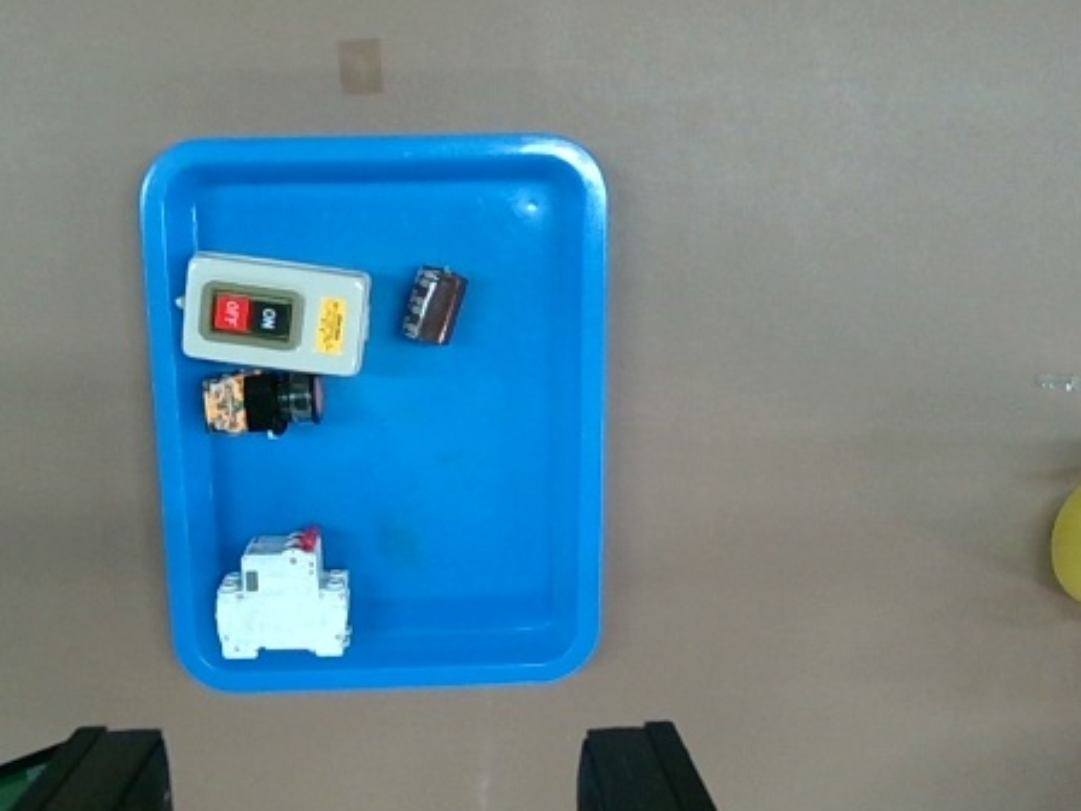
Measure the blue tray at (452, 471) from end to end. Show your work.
True span ≈ 32.8 cm
Opposite edges: (373, 139), (385, 687)
Span in pixels = √((385 − 373)² + (687 − 139)²) = 548 px
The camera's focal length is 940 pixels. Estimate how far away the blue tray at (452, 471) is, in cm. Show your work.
Distance from the camera = focal length × true span / span in pixels = 940 × 32.8 / 548 = 56.3 cm
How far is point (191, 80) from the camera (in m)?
0.54
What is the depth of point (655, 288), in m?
0.57
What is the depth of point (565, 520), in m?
0.58
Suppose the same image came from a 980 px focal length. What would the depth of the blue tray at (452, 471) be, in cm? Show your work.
Distance from the camera = focal length × true span / span in pixels = 980 × 32.8 / 548 = 58.7 cm
